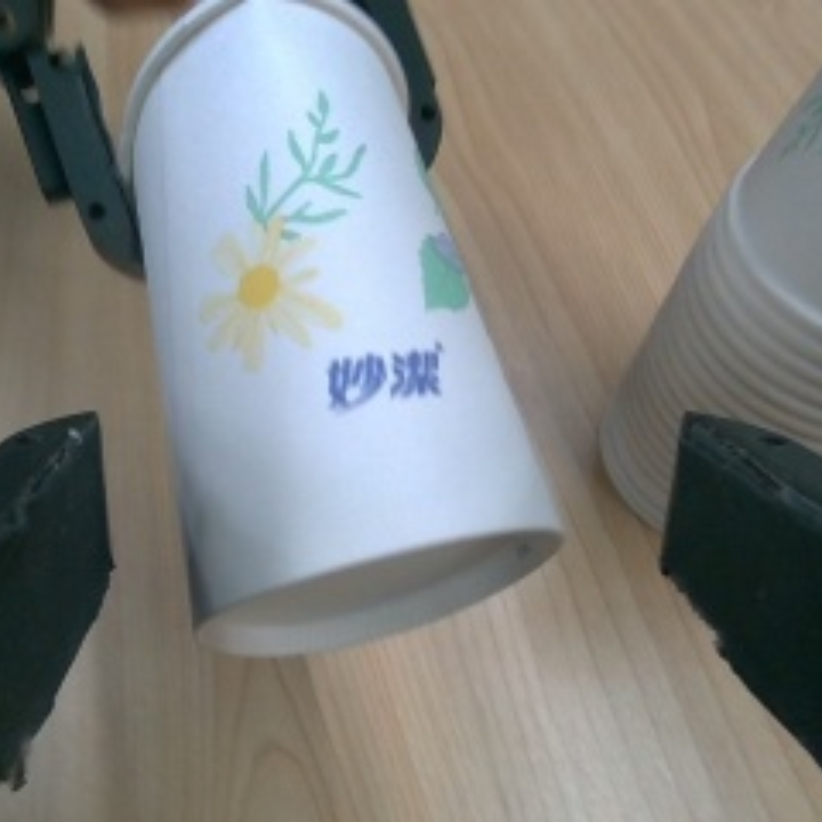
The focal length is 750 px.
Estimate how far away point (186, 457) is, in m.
0.113
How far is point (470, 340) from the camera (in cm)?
11.2
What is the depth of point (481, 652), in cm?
21.1
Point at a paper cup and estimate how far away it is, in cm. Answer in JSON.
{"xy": [368, 512], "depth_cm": 9.7}
